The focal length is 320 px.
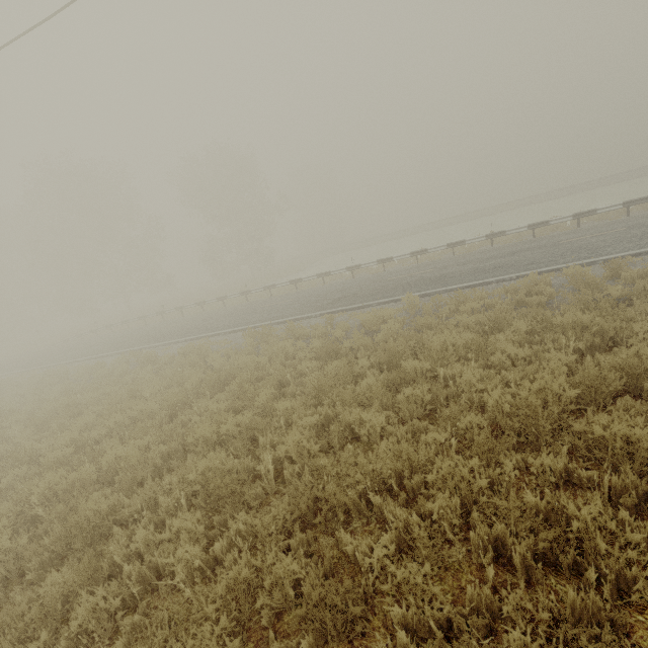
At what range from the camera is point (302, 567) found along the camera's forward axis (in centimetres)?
346

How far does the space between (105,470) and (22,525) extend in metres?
1.33

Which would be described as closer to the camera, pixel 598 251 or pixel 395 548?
pixel 395 548

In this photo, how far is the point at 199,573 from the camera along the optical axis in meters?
3.84

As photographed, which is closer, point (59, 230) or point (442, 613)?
point (442, 613)

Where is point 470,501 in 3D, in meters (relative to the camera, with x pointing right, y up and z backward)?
(1.63, -1.98, -3.61)

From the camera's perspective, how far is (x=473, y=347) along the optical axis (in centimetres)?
646

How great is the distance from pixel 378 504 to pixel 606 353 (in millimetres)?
4896

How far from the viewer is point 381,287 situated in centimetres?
1498

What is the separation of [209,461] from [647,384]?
6514 millimetres

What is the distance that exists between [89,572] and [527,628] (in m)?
4.55

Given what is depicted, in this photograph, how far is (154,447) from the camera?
6.10m

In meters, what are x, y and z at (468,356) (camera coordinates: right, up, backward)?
(2.97, -0.68, -6.67)

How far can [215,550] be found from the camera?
3.85m

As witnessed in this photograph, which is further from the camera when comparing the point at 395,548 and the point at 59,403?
the point at 59,403

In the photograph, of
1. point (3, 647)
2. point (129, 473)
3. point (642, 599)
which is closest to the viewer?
point (642, 599)

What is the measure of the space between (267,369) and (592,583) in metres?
7.38

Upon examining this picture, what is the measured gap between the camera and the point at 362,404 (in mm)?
6164

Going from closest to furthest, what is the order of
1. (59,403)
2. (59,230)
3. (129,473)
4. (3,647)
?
(3,647)
(129,473)
(59,403)
(59,230)

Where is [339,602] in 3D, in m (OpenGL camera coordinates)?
(0.13, -2.36, -2.74)

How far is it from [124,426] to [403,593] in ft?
24.8
